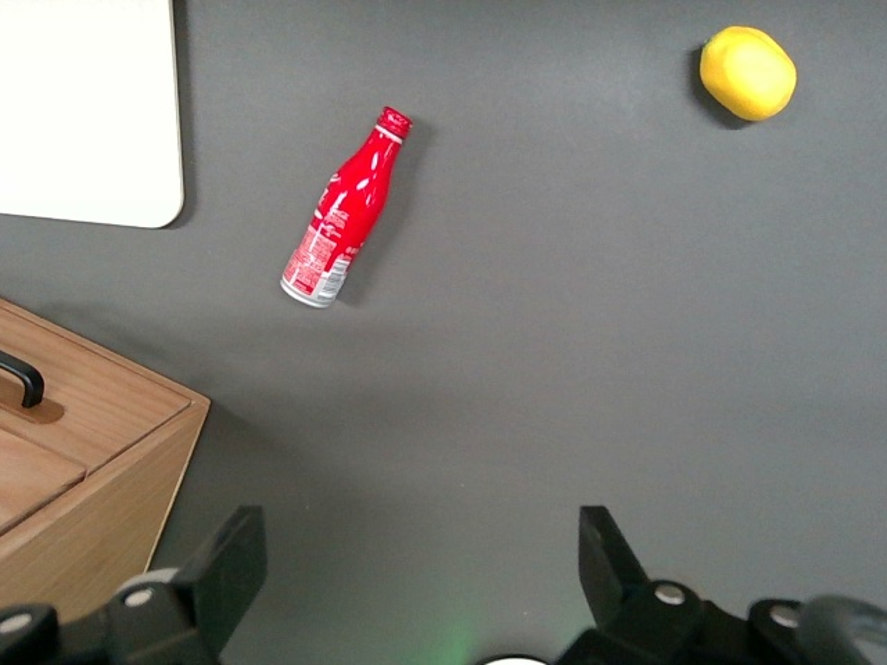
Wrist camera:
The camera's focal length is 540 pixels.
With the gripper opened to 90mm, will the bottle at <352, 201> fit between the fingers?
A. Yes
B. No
A
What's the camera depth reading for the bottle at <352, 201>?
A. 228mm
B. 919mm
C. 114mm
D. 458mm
D
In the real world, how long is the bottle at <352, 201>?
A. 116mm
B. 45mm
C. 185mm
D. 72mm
C
